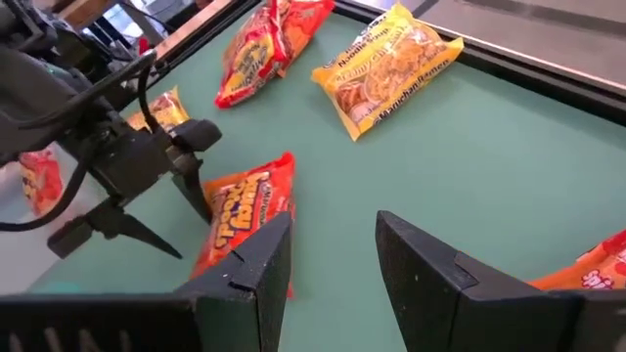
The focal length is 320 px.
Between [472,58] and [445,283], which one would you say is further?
[472,58]

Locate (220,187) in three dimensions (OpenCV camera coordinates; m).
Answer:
(-0.103, 0.012, 0.353)

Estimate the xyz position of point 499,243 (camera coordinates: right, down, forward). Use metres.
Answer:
(0.144, 0.052, 0.246)

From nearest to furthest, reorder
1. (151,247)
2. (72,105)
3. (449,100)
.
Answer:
(72,105) < (449,100) < (151,247)

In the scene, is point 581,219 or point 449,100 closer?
point 581,219

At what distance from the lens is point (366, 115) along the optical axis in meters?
0.345

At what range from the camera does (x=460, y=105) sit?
32.9 cm

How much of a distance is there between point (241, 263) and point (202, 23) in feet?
2.244

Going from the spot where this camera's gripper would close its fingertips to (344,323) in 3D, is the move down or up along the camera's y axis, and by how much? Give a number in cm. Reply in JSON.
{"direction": "down", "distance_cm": 10.1}

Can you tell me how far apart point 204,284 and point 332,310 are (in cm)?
23.0

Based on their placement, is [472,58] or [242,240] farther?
[472,58]

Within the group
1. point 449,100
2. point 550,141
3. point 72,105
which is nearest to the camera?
point 72,105

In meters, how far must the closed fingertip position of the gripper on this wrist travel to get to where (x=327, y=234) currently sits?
0.203

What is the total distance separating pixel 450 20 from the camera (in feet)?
1.319

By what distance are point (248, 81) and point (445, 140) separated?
0.290 metres

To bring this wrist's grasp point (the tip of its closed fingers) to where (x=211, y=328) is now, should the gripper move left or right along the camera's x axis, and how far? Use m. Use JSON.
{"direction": "left", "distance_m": 0.023}

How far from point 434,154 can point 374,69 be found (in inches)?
4.49

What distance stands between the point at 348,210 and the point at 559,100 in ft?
0.716

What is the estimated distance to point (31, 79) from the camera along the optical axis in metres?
0.214

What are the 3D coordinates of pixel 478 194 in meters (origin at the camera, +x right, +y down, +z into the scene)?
(0.142, 0.015, 0.273)

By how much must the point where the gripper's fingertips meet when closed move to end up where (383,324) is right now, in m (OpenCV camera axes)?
(0.044, 0.096, 0.139)

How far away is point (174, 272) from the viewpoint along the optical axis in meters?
0.356

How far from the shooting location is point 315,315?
271 mm

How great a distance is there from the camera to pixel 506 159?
0.916 feet

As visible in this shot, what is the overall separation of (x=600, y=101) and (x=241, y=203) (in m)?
0.325

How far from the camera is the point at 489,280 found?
63 mm

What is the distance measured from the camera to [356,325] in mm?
255
